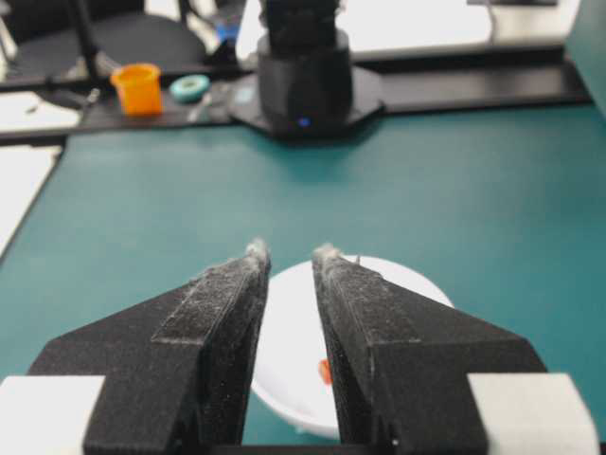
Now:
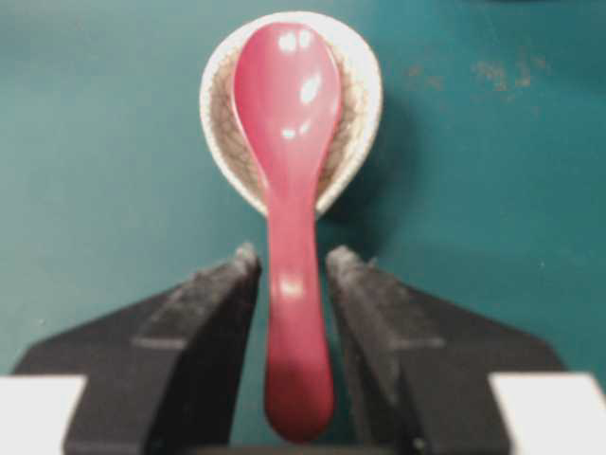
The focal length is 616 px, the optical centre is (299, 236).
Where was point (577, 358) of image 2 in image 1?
out of view
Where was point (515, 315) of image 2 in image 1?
out of view
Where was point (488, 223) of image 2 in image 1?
out of view
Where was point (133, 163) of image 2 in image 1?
out of view
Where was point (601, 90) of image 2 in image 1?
out of view
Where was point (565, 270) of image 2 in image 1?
out of view
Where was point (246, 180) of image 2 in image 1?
out of view
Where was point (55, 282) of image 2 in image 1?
out of view
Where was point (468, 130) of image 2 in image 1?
out of view
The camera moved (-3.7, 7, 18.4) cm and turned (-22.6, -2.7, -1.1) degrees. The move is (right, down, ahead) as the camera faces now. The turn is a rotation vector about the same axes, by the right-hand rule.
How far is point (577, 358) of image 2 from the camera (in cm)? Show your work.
In image 1: out of view, so can't triangulate
Depth by eye ~ 19.5 cm
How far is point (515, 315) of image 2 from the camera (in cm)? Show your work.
In image 1: out of view, so can't triangulate
Depth by eye ~ 20.4 cm
